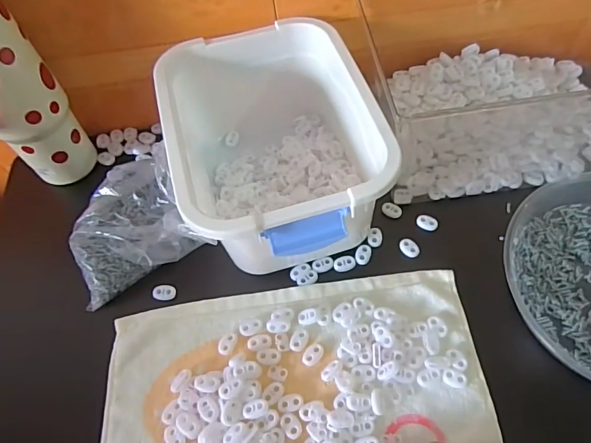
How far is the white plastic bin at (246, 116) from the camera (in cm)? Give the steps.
Opposite edges: (257, 28), (309, 261)
Physical size ≈ 24.4 cm
Size in pixels = √((309 - 257)² + (261 - 28)²) = 239 px
Focal length ≈ 430 px
Depth = focal length · physical size / size in pixels = 430 · 24.4 / 239 = 43.9 cm
